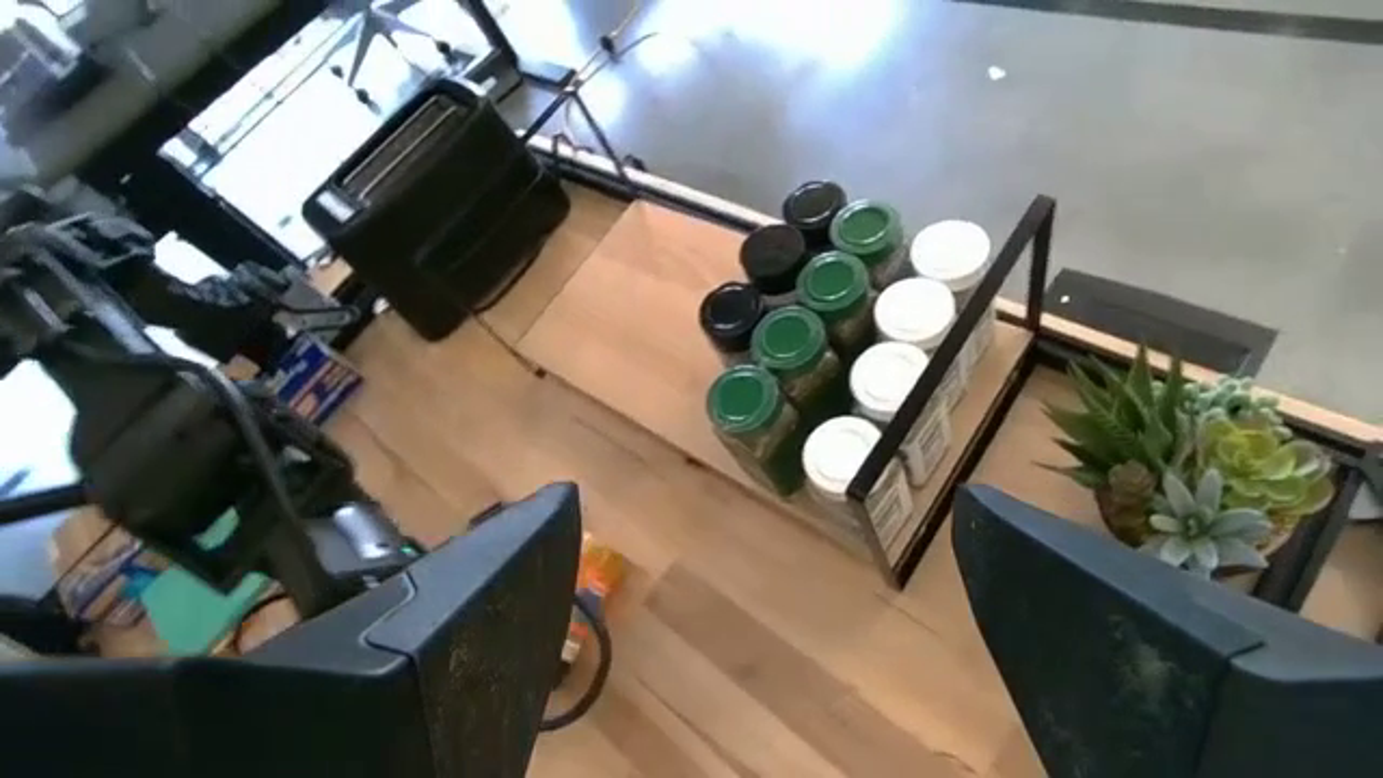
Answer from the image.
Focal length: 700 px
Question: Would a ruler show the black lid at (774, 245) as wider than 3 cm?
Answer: Yes

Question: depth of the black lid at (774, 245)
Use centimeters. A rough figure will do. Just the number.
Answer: 46

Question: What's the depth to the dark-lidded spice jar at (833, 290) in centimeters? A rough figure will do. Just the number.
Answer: 43

